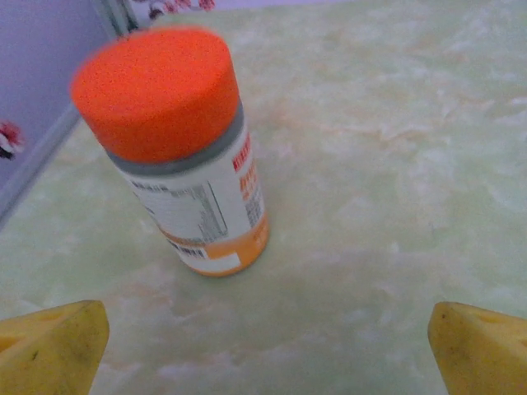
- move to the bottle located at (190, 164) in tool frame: left by 2.6 cm / up by 3.0 cm / forward by 2.8 cm
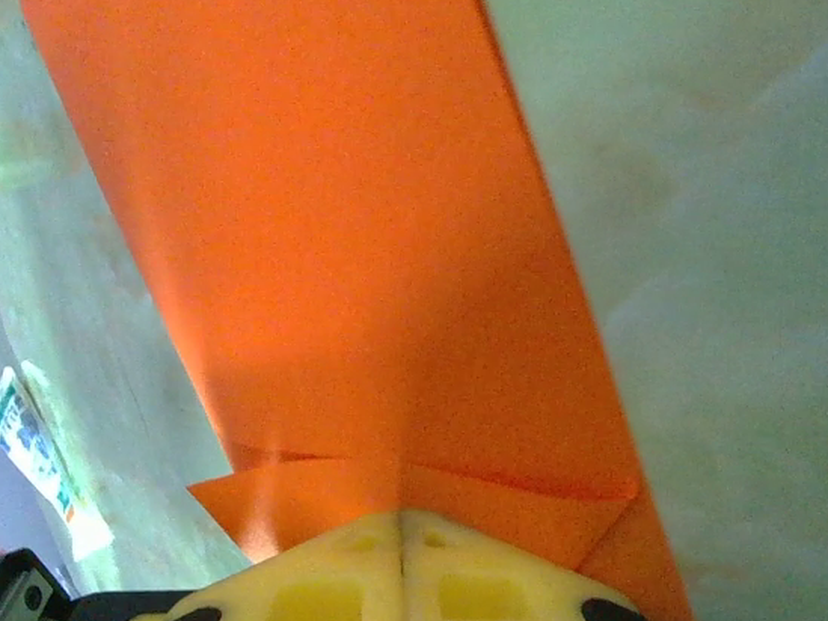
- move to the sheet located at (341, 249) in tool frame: left by 0.9 cm / up by 4.5 cm / forward by 1.0 cm
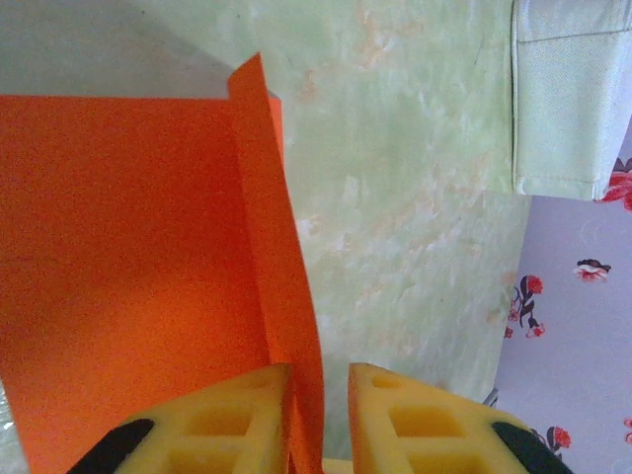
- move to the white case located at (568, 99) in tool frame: right by 23.5 cm / up by 0.8 cm / forward by 32.2 cm
